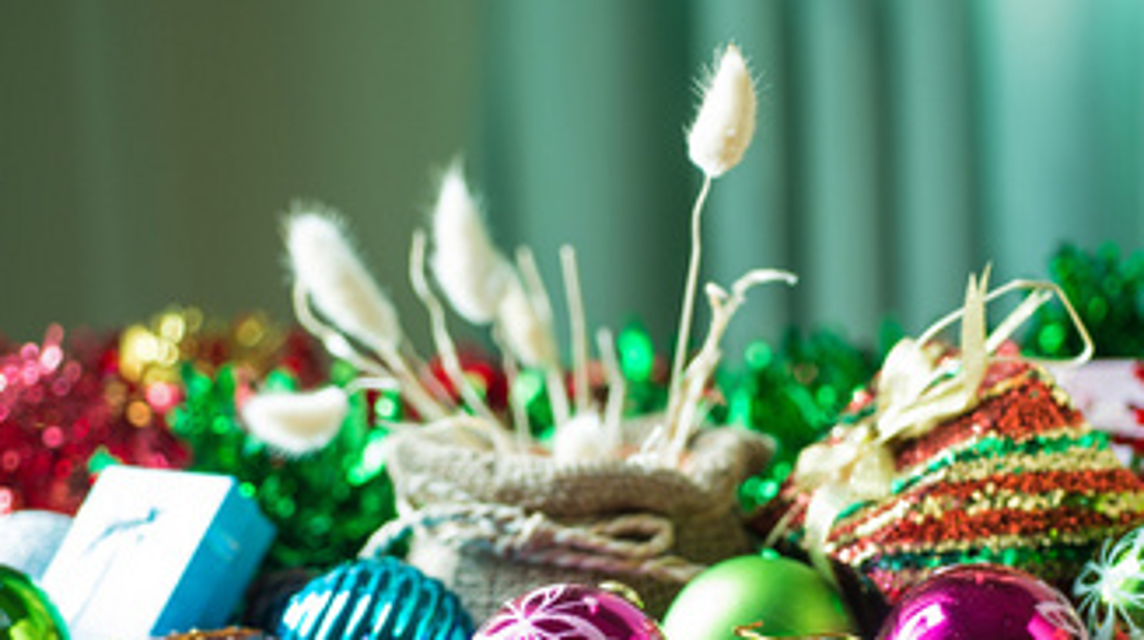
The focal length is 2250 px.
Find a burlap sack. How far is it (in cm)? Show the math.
Location: (565, 515)
Edge pixels: (372, 540), (736, 515)
Apparent size = sqrt((736 - 372)**2 + (540 - 515)**2) = 365 px
Real size ~ 10.3 cm
Distance from the camera = focal length * real size / apparent size = 2250 * 10.3 / 365 = 63.5 cm
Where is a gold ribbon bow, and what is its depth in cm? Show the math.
Location: (914, 403)
Edge pixels: (781, 526), (1047, 281)
Apparent size = sqrt((1047 - 781)**2 + (526 - 281)**2) = 362 px
Real size ~ 10.0 cm
Distance from the camera = focal length * real size / apparent size = 2250 * 10.0 / 362 = 62.2 cm
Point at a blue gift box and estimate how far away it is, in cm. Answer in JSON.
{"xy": [148, 568], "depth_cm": 63.5}
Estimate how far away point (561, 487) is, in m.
0.628
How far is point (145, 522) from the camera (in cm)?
64.7
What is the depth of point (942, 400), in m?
0.610
